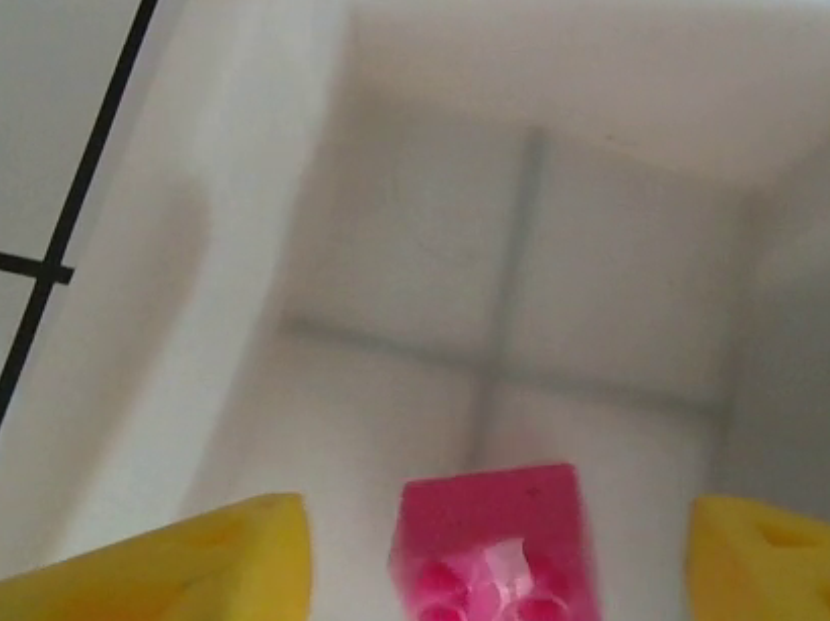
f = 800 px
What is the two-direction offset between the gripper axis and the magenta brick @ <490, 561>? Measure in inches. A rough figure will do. 0 inches left, 1 inch down
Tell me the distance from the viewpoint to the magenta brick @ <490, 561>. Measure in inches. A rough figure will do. 5 inches
